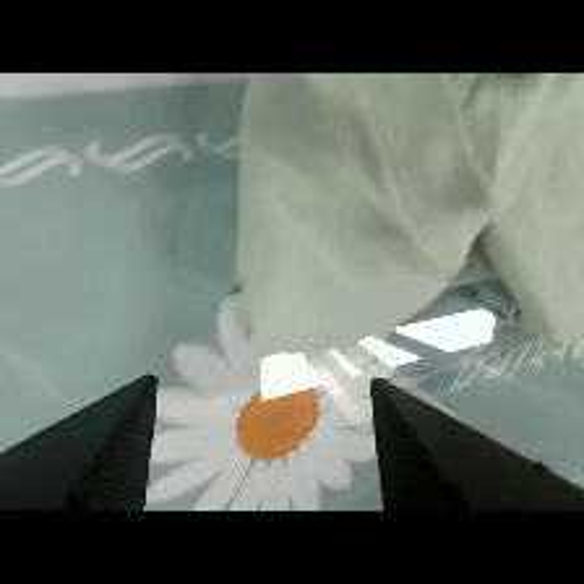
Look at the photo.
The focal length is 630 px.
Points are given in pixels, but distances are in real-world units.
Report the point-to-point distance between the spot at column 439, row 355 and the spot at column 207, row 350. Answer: About 11.9 centimetres, straight-line.
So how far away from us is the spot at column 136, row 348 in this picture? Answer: The camera is 22.2 centimetres from the spot at column 136, row 348.
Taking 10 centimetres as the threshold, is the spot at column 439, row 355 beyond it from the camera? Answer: Yes.
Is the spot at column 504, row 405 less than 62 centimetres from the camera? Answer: Yes.
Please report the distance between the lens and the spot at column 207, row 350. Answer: Around 23.6 centimetres.
